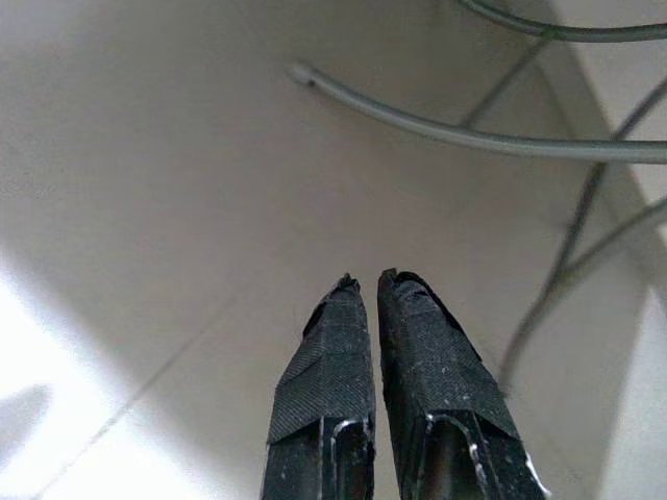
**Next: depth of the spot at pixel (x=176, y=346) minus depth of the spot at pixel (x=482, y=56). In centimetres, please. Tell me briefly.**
Roughly -42.8 cm.

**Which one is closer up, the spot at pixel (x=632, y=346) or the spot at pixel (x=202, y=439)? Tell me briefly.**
The nearer one is the spot at pixel (x=202, y=439).

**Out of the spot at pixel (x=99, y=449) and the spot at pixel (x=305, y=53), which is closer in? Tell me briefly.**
The spot at pixel (x=99, y=449) is closer to the camera.

